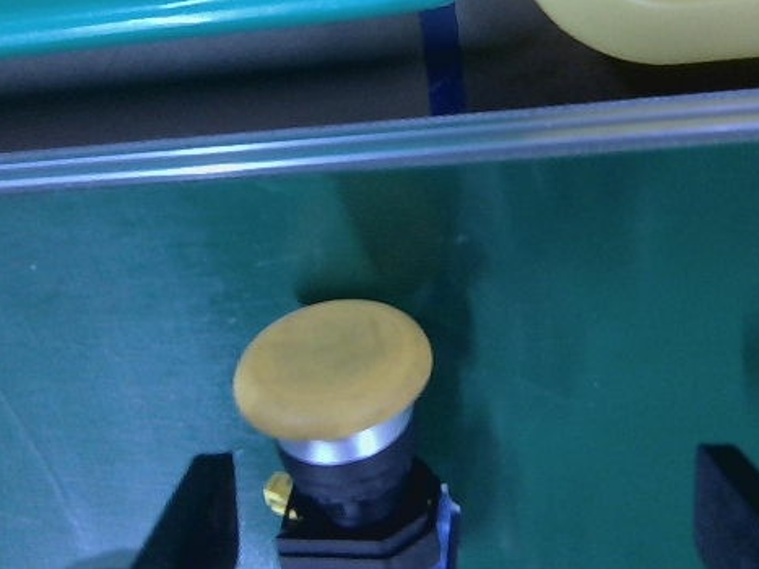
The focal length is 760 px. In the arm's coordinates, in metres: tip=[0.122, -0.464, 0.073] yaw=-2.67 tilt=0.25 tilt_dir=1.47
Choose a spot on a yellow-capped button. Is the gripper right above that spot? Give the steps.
Yellow-capped button: pixel (338, 364)
Going straight down, the gripper lands at: (460, 465)
Gap right in the image: about -0.023 m
Gap up in the image: about 0.028 m
Image right, in the arm's axes = (cos(yaw), sin(yaw)) = (cos(-2.67), sin(-2.67)) = (-0.891, -0.454)
Image up, in the arm's axes = (-sin(yaw), cos(yaw)) = (0.454, -0.891)
Move = gap right * image right + gap up * image up = -0.023 * (-0.891, -0.454) + 0.028 * (0.454, -0.891) = (0.033, -0.015) m
New position = tip + move = (0.122, -0.464) + (0.033, -0.015) = (0.155, -0.479) m
Distance to move = sqrt(0.033^2 + (-0.015)^2) = 0.036 m
Lined up (within 0.02 m)? 0.036 >= 0.02, so no
